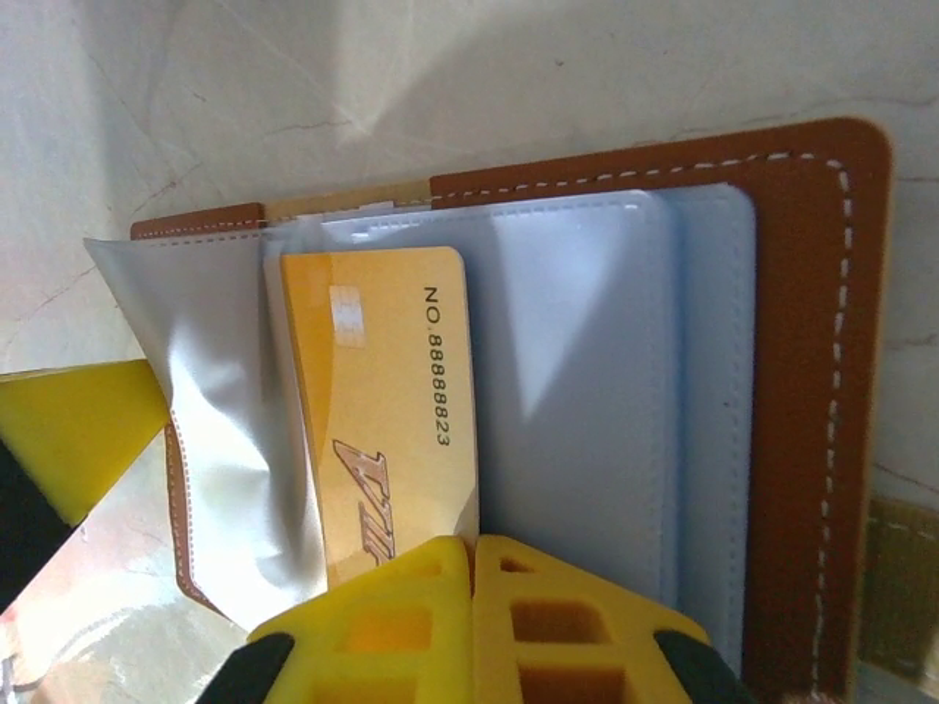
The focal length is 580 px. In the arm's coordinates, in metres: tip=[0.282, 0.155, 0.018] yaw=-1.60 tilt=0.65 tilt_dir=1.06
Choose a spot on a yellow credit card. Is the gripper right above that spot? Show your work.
Yellow credit card: pixel (382, 411)
Going straight down, the gripper lands at: (501, 547)
Gap right in the image ≈ -0.016 m
Gap up in the image ≈ 0.025 m
Image right, in the arm's axes = (cos(yaw), sin(yaw)) = (cos(-1.60), sin(-1.60)) = (-0.029, -1.000)
Image up, in the arm's axes = (-sin(yaw), cos(yaw)) = (1.000, -0.029)
Move = gap right × image right + gap up × image up = -0.016 × (-0.029, -1.000) + 0.025 × (1.000, -0.029) = (0.025, 0.015) m
Goal = tip + move = (0.282, 0.155) + (0.025, 0.015) = (0.307, 0.170) m
Distance to move = √(0.025² + 0.015²) = 0.029 m
Lined up (within 0.02 m)? 0.029 ≥ 0.02, so no
